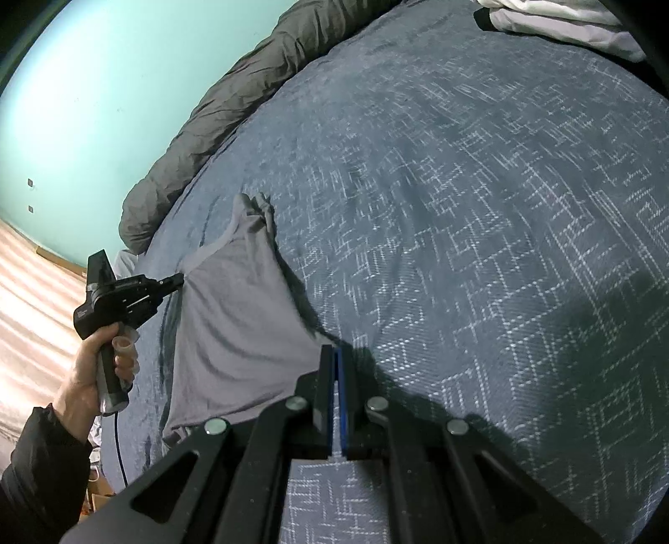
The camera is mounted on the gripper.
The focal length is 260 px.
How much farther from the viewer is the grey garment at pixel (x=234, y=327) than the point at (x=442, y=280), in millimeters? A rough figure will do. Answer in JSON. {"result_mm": 91}
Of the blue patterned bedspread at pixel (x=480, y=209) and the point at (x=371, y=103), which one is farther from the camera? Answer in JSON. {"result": "point at (x=371, y=103)"}
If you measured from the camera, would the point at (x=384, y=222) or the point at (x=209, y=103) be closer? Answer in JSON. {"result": "point at (x=384, y=222)"}
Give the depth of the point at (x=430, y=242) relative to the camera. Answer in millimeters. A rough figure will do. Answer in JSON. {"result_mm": 121}
